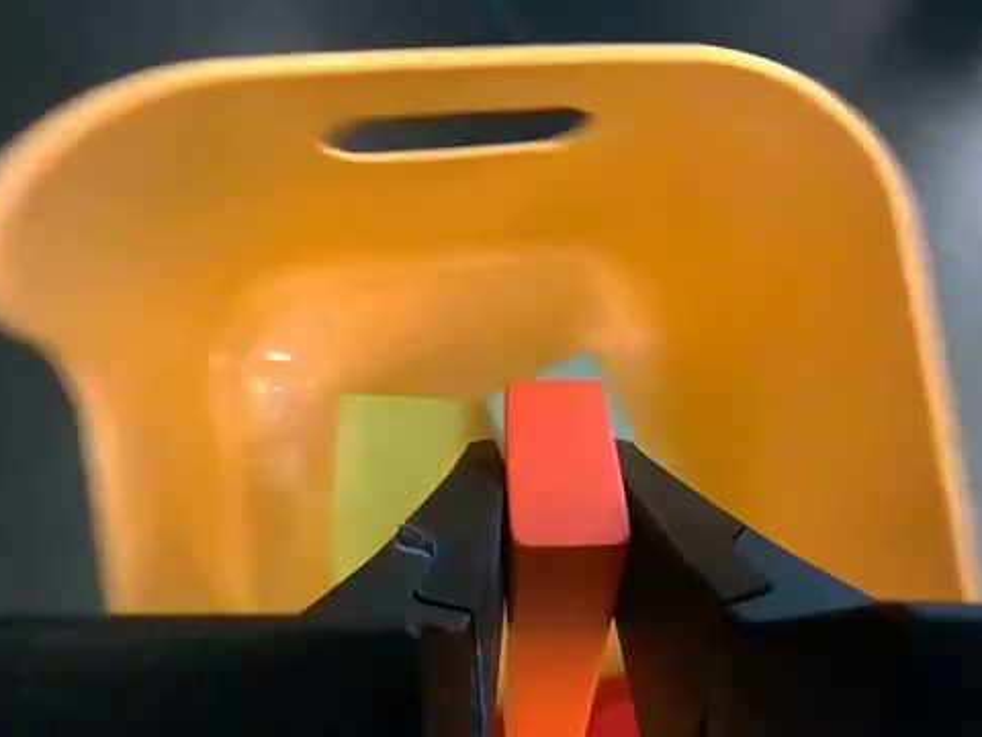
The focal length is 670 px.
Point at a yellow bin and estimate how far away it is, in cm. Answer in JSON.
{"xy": [242, 273], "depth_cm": 14.6}
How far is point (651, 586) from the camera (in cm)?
8.1
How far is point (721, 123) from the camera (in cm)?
11.8
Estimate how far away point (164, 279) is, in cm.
12.5
